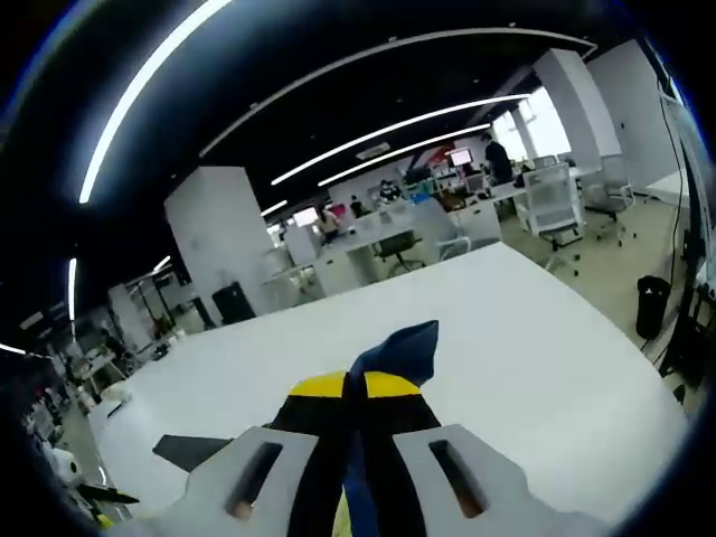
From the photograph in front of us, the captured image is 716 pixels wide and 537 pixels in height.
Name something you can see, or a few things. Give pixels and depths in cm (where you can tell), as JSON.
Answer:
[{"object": "grey sleeve", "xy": [185, 450]}, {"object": "blue sleeve", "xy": [398, 348], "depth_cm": 11.7}]

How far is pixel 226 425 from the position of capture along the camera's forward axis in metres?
0.432

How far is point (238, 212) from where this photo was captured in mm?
3114

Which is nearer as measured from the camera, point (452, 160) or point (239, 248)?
point (239, 248)

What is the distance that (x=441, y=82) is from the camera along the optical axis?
9.923 feet

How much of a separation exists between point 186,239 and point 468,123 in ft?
22.646

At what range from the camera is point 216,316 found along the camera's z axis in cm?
299.5

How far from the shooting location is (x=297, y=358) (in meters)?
0.672

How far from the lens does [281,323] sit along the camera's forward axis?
1.017 metres

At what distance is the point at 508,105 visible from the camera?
12.783 ft

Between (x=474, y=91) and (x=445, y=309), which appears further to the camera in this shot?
(x=474, y=91)

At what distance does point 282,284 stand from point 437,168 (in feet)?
15.693

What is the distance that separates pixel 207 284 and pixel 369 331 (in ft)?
10.100

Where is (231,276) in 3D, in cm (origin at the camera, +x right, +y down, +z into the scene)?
(-161.1, 11.6, 278.7)

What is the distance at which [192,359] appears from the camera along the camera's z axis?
37.67 inches

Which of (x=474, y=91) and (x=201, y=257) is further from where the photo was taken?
(x=474, y=91)

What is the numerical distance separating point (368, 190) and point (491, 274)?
537.9cm

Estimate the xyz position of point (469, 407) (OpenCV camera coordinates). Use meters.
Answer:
(0.181, 0.221, 0.294)
